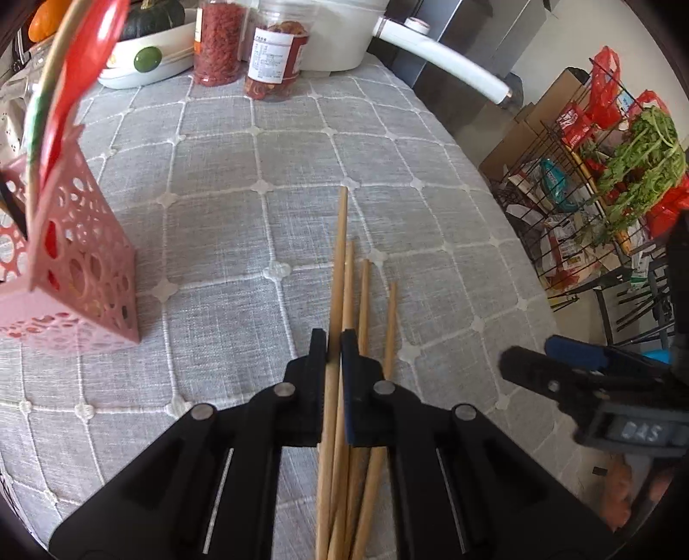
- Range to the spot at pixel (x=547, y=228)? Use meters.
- 0.353m
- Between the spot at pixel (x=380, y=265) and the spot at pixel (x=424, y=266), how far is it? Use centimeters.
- 3.9cm
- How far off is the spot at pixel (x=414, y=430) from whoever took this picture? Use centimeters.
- 5.8cm
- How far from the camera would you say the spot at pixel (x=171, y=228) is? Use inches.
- 6.0in
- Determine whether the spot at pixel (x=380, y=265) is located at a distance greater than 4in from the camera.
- yes
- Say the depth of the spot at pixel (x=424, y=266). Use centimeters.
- 19.5cm
